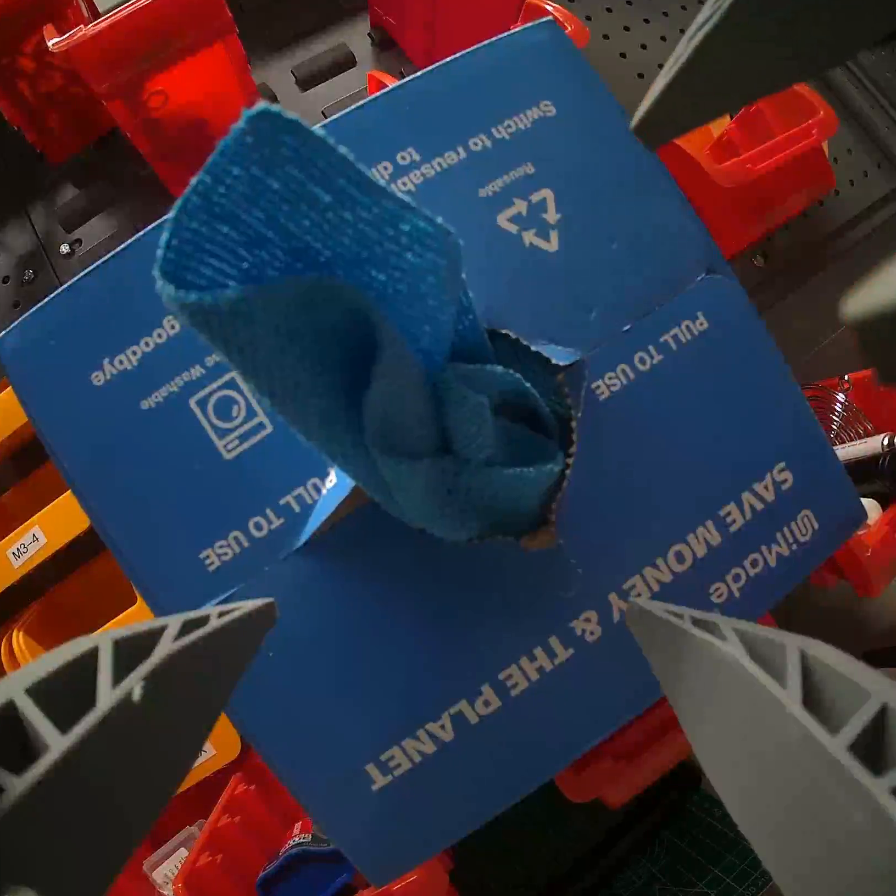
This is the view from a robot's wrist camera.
* **the shop towel at [348, 344] grip opening:** 44 mm
* **the shop towel at [348, 344] depth value:** 91 mm
